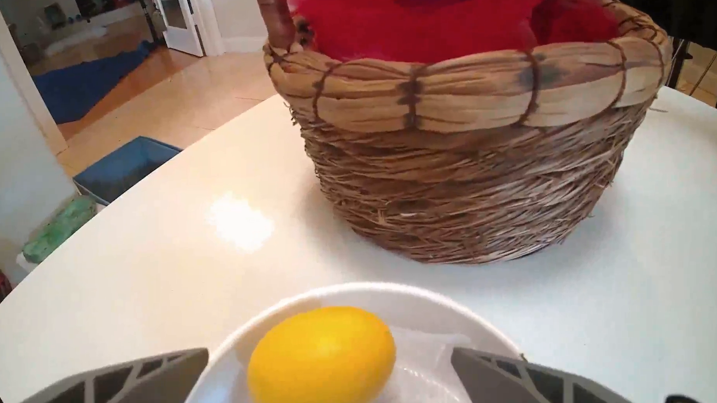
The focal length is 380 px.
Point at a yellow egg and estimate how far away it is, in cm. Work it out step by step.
Pixel: (319, 366)
Edges: (249, 388), (395, 349)
Apparent size = √((395 − 249)² + (388 − 349)²) = 151 px
Physical size ≈ 5.1 cm
Distance = focal length × physical size ÷ apparent size = 380 × 5.1 ÷ 151 = 12.8 cm
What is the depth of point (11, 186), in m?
1.05
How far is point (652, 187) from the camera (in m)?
0.26
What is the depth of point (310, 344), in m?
0.12
